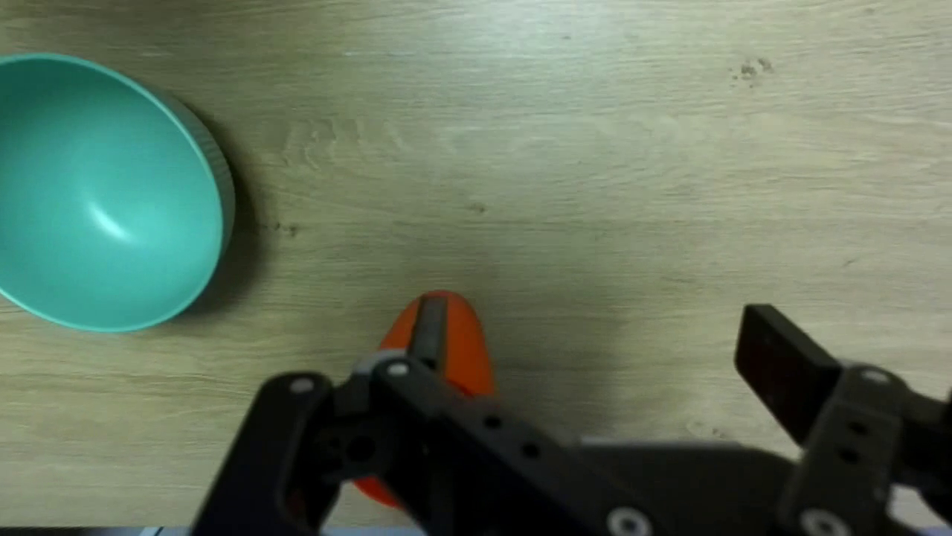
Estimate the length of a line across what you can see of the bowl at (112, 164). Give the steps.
Physical span ≈ 14.5 cm
Edges: (117, 72), (117, 332)
Apparent span = 332 − 72 = 260 px
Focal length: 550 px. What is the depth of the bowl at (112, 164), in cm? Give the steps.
Depth = focal length × physical span / apparent span = 550 × 14.5 / 260 = 30.7 cm
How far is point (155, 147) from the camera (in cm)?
33.6
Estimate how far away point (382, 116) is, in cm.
33.4
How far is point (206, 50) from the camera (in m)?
0.32
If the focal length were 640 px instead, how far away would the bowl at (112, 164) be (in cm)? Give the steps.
Depth = focal length × physical span / apparent span = 640 × 14.5 / 260 = 35.7 cm
